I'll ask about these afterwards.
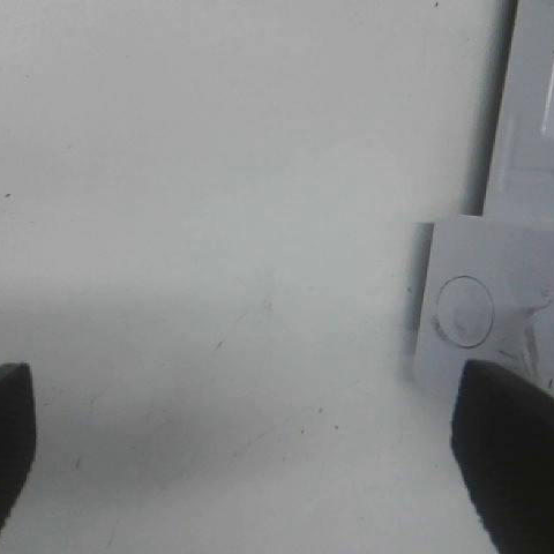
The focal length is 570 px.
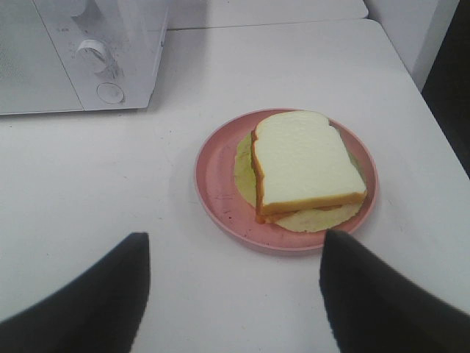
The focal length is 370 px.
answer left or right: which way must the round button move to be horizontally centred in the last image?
right
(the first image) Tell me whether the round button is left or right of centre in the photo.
right
